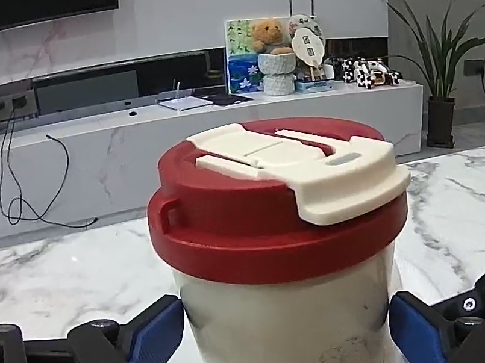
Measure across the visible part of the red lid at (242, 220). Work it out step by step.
Real size ≈ 6.1 cm
Edges: (151, 199), (377, 253)
Size in the image = sqrt((377 - 151)^2 + (253 - 199)^2) = 232 px
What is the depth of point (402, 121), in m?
1.790
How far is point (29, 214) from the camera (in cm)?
129.8
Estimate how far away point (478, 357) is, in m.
0.080
